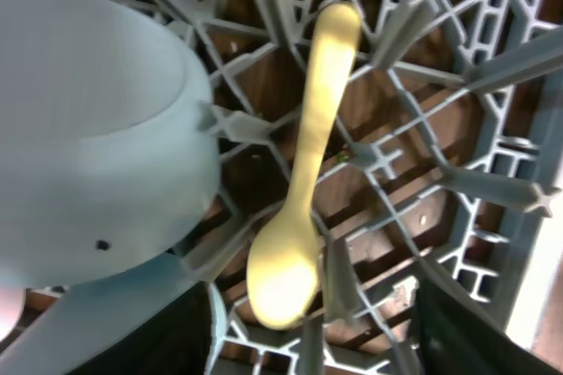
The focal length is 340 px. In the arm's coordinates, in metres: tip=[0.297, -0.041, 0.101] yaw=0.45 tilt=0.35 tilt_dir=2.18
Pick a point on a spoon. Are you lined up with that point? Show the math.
Spoon: at (283, 261)
Going straight down, the gripper lands at: (315, 242)
Gap right in the picture ≈ -0.016 m
Gap up in the picture ≈ -0.009 m
Picture right, in the arm's axes = (cos(yaw), sin(yaw)) = (cos(0.45), sin(0.45)) = (0.900, 0.435)
Picture up, in the arm's axes = (-sin(yaw), cos(yaw)) = (-0.435, 0.900)
Move = gap right × picture right + gap up × picture up = -0.016 × (0.900, 0.435) + (-0.009) × (-0.435, 0.900) = (-0.010, -0.015) m
Target = tip + move = (0.297, -0.041) + (-0.010, -0.015) = (0.287, -0.056) m
Length of the move = √((-0.010)² + (-0.015)²) = 0.018 m
Lined up (within 0.02 m)? 0.018 < 0.02, so yes
